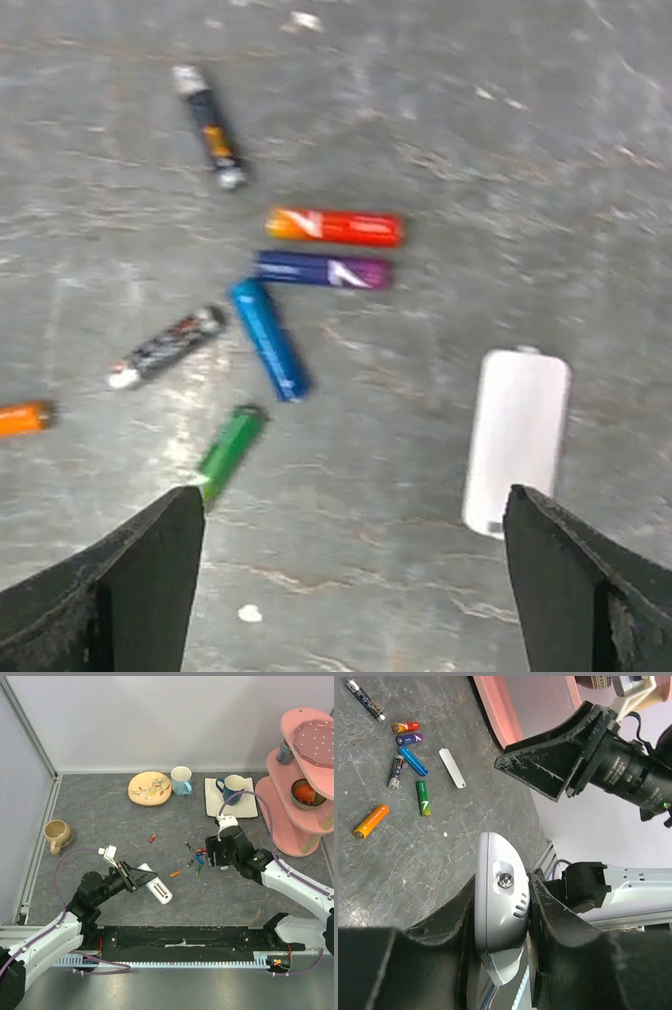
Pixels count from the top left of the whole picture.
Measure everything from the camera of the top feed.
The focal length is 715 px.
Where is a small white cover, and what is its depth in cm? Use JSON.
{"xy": [517, 437], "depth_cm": 23.4}
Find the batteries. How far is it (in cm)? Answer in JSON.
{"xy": [230, 452], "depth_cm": 24.0}
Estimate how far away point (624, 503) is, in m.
0.236
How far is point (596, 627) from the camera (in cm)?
9.4
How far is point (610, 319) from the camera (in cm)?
23.2
